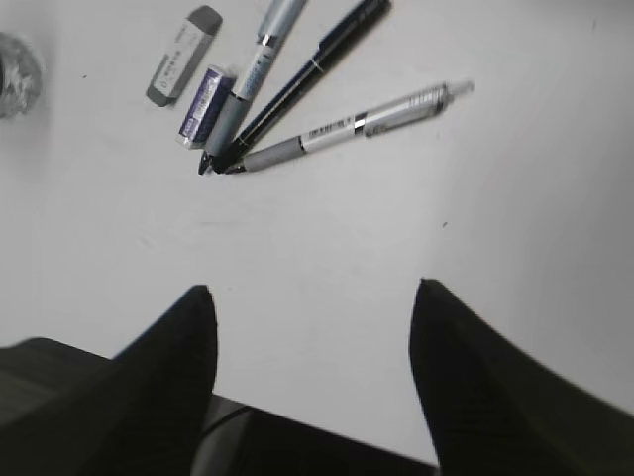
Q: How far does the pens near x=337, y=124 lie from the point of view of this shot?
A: It's about 26.8 cm away.
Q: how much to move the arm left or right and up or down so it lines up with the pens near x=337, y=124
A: 1.6 cm to the right and 1.1 cm up, roughly.
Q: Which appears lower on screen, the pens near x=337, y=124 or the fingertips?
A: The fingertips are lower in the picture.
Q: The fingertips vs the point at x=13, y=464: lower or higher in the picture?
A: The fingertips are higher in the picture.
